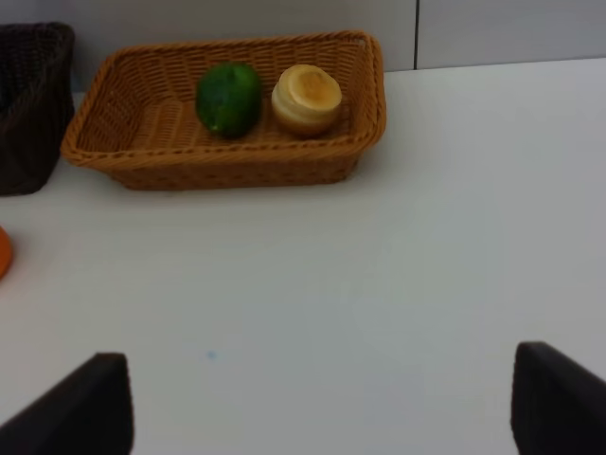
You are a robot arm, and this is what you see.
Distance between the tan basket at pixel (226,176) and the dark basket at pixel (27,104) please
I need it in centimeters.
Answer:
19.1 centimeters
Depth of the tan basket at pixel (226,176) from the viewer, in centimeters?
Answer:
53.5 centimeters
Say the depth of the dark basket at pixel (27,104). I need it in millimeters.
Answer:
527 millimeters
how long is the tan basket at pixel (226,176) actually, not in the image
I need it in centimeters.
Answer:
29.2 centimeters
